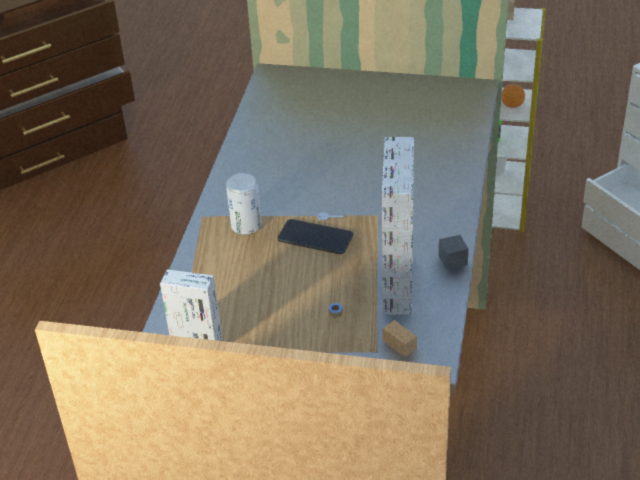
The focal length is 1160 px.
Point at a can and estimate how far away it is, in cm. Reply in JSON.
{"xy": [244, 203], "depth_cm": 241.7}
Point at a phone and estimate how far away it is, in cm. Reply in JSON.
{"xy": [315, 236], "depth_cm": 245.2}
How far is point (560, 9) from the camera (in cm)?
469.5
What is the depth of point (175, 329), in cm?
219.6
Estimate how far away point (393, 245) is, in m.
2.16
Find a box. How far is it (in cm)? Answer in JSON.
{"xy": [397, 224], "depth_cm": 212.5}
